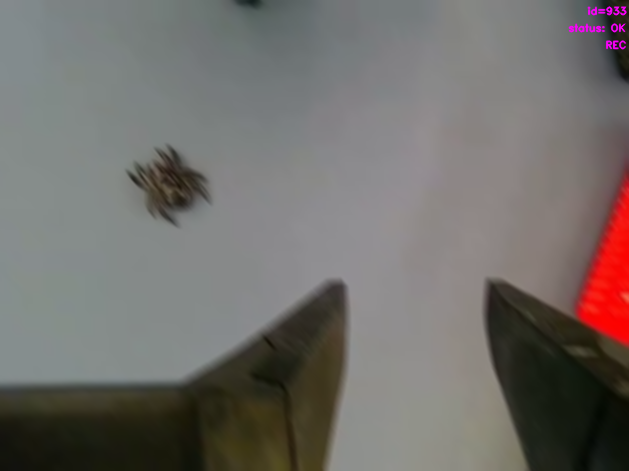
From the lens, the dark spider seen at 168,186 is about 188 mm away.
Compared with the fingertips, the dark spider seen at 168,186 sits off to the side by 104 mm left.
